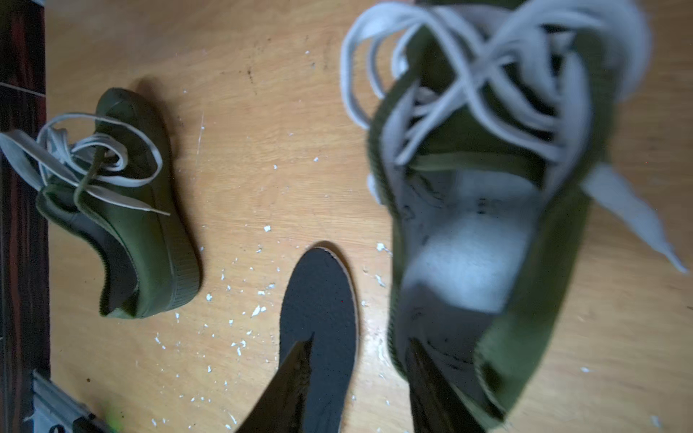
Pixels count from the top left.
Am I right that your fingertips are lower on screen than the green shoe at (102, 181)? yes
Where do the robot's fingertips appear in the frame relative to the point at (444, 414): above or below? above
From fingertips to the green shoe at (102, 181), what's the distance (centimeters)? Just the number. 28.5
